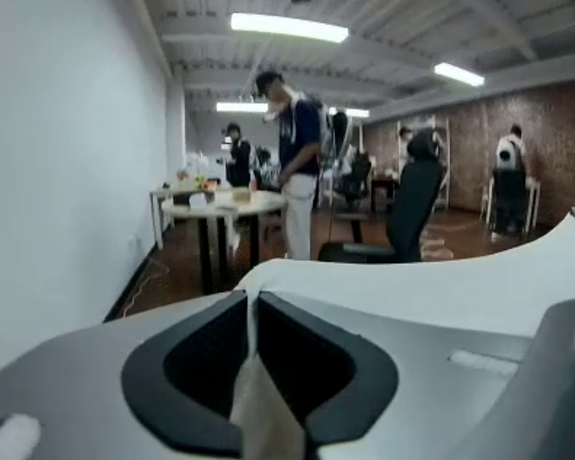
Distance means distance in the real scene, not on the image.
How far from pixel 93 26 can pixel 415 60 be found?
4.415 m

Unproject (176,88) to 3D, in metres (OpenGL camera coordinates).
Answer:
(-1.862, 2.418, -2.938)

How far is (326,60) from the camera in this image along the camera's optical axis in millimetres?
3307

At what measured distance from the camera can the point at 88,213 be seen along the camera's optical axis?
958mm

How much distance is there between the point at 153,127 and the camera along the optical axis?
2.269m

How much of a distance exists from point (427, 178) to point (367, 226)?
265.6 centimetres

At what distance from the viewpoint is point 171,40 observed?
1.814m

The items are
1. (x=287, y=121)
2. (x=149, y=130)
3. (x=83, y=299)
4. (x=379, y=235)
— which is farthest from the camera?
(x=379, y=235)

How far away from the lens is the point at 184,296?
1.644m

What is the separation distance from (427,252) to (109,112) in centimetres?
338.4

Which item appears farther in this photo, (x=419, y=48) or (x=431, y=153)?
(x=419, y=48)

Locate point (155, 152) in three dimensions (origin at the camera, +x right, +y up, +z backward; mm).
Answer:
(-1722, 983, -2401)

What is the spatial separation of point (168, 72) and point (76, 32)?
2472 mm

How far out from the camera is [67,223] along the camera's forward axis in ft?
2.525

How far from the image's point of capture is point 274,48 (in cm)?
280.4

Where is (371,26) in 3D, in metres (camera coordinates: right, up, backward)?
(1.325, 2.719, -2.228)

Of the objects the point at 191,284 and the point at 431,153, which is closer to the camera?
the point at 431,153

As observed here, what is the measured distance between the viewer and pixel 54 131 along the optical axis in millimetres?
590

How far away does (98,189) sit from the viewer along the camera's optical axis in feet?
3.500

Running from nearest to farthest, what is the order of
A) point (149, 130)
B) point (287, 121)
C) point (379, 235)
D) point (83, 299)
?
point (83, 299) → point (287, 121) → point (149, 130) → point (379, 235)

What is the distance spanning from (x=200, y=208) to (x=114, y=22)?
1601mm

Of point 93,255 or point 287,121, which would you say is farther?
point 287,121

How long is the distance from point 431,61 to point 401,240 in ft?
13.489
